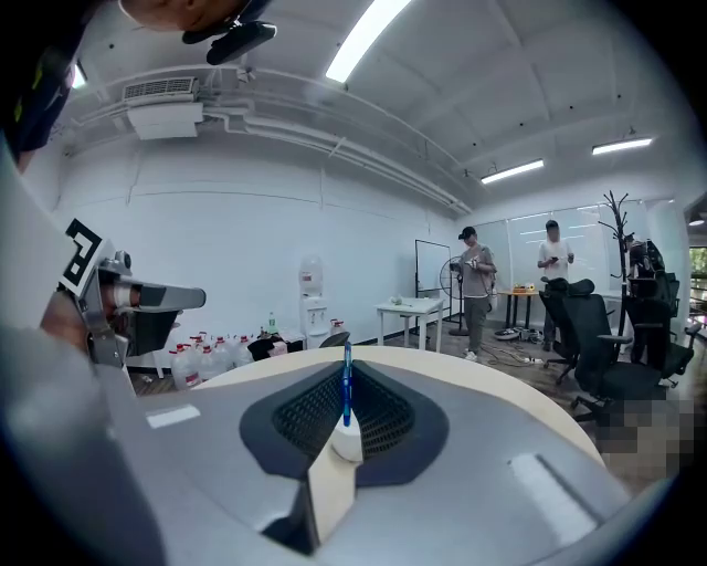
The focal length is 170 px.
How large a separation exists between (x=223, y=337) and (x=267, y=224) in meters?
1.414

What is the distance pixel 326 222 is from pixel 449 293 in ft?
9.472

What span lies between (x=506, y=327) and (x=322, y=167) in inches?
176.09

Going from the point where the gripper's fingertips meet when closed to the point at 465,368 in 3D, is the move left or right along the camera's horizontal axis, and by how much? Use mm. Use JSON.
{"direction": "right", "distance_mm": 406}

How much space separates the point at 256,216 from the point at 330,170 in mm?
1323

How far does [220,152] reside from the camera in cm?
150.4

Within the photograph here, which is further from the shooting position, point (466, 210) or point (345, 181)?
point (466, 210)

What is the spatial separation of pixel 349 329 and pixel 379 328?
0.664 metres

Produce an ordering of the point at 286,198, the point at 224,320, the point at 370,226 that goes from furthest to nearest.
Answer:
the point at 370,226 > the point at 286,198 > the point at 224,320

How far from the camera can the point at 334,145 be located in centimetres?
181.6

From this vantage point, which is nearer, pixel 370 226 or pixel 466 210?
pixel 370 226

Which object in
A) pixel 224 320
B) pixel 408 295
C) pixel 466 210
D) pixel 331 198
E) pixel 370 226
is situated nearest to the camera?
pixel 224 320

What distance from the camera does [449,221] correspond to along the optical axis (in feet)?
13.078

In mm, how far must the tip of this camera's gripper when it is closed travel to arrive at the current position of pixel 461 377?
559

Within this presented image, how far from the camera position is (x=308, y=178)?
212.6 centimetres

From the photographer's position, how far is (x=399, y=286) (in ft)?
9.631

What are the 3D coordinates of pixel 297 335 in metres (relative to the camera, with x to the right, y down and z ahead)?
(-0.568, 0.570, 1.636)

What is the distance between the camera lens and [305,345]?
1675 mm

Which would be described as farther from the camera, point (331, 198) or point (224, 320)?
point (331, 198)

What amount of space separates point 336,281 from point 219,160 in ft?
7.428

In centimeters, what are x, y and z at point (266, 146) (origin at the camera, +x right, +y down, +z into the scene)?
(-119.2, -185.7, 180.5)

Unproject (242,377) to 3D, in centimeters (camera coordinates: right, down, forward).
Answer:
(-37.3, 32.9, 46.0)

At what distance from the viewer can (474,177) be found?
8.425 feet

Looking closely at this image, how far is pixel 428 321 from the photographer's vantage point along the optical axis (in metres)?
3.536

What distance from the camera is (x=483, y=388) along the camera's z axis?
1.205ft

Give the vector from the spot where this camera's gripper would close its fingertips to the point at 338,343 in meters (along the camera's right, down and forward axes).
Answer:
(-0.084, 0.350, 0.926)

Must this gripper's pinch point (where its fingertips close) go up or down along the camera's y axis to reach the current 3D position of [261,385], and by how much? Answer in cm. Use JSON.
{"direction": "down", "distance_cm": 27.5}
